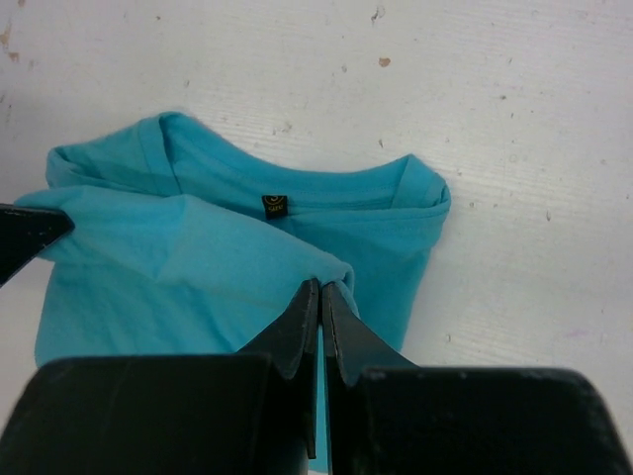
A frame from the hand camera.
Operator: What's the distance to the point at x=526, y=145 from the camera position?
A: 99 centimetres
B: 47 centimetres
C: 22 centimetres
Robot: C
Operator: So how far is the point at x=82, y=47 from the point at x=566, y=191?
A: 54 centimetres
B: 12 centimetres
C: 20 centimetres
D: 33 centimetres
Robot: D
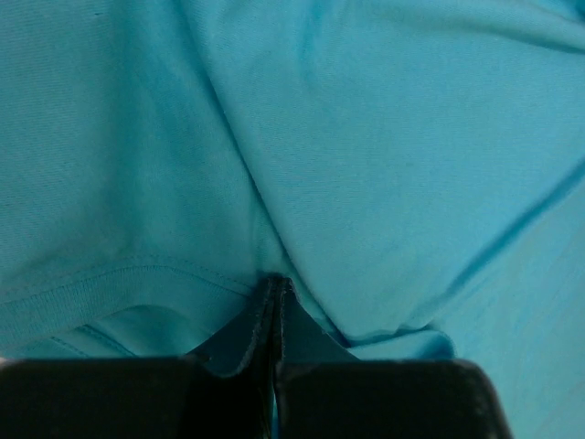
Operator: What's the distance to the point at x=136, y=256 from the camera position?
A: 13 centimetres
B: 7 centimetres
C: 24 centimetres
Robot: A
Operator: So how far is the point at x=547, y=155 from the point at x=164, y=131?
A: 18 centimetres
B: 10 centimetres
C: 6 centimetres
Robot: A
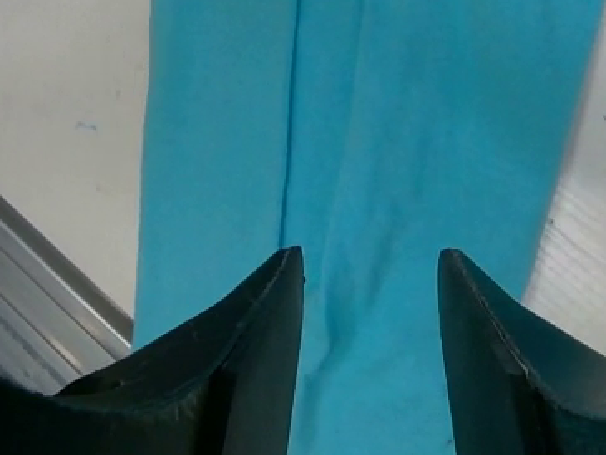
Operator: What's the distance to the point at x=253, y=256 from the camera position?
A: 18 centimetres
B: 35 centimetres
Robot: B
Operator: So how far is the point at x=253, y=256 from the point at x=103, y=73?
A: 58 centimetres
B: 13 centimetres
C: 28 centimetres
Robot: B
